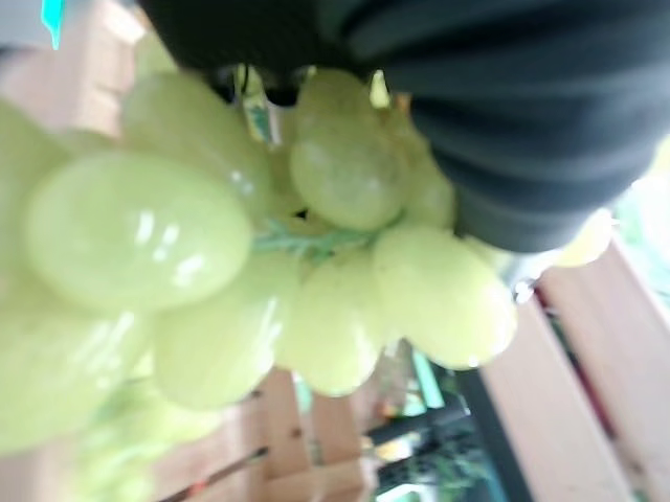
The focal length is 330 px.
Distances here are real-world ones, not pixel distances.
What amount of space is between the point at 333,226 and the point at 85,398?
2.35 inches

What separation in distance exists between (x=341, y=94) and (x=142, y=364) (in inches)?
2.99

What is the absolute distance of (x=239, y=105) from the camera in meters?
0.090

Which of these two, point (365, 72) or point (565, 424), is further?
point (565, 424)

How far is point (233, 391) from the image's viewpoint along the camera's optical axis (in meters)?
0.071

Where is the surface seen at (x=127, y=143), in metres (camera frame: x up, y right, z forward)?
(0.028, -0.047, 0.072)

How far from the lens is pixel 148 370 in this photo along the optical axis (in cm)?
8.1

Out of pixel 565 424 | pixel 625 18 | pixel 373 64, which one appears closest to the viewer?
pixel 625 18

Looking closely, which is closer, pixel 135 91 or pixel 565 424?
pixel 135 91

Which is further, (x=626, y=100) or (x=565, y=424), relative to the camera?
(x=565, y=424)

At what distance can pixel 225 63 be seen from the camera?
0.075m

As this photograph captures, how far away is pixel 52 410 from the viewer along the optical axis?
5.3 cm

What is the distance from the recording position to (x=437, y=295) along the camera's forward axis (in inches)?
2.85

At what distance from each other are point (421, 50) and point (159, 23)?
5.3 centimetres

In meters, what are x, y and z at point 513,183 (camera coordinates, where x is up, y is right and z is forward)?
(0.016, 0.031, 0.061)

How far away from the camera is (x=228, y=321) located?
0.219 ft

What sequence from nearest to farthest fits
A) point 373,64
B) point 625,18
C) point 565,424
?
point 625,18
point 373,64
point 565,424

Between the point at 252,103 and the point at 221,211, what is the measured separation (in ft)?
0.434

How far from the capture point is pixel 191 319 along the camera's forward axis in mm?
67

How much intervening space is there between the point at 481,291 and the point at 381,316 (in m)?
0.023

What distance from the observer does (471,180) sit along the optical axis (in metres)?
0.065

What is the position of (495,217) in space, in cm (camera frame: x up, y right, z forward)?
(1.1, 3.2, 6.9)
